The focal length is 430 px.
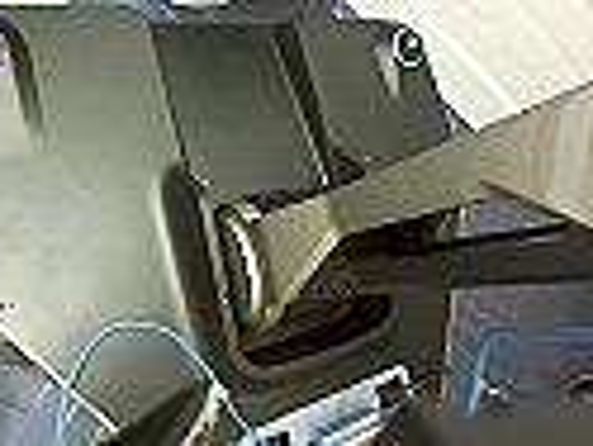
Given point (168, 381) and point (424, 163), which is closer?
point (424, 163)

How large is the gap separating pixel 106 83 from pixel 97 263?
7.15 inches

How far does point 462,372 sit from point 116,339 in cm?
92.4

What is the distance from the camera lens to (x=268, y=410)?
415mm

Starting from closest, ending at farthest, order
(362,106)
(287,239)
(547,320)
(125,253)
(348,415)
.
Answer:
(287,239)
(125,253)
(348,415)
(362,106)
(547,320)

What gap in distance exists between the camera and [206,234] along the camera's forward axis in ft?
1.257

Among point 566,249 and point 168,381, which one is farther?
point 168,381

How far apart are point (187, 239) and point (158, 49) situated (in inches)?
9.67

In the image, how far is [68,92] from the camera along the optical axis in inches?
15.51

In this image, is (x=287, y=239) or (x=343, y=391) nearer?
(x=287, y=239)

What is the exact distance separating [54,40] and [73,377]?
1.032 ft

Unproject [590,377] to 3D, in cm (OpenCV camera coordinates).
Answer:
(83.2, 43.9, 125.4)

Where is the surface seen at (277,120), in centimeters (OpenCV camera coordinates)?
(-2.5, -12.8, 53.9)

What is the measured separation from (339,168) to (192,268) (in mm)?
229

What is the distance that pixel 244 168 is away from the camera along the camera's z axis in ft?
1.620

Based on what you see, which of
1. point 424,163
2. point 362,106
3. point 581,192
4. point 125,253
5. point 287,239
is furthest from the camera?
point 362,106

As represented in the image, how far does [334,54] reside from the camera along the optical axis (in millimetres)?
568

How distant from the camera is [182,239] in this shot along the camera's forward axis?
0.400 m

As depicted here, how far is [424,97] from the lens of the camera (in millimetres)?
631

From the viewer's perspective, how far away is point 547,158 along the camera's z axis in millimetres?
177

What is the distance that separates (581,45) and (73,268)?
2.957 ft

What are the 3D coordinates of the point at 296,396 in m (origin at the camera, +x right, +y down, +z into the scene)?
(0.000, 0.178, 0.432)

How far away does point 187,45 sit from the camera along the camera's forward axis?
518mm
